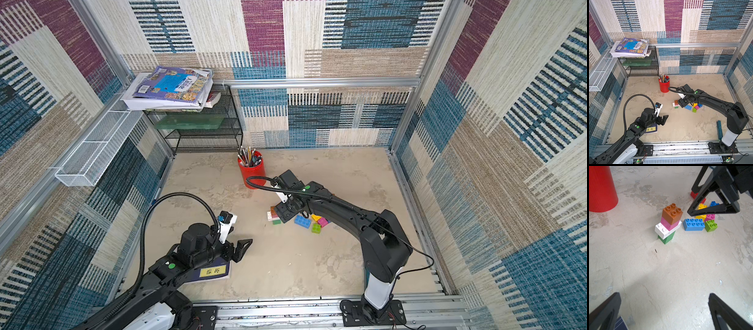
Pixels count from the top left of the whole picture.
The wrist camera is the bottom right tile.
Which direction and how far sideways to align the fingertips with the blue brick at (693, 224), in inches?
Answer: right: 3.4 in
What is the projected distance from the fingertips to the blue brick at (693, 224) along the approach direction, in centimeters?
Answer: 22.4 cm
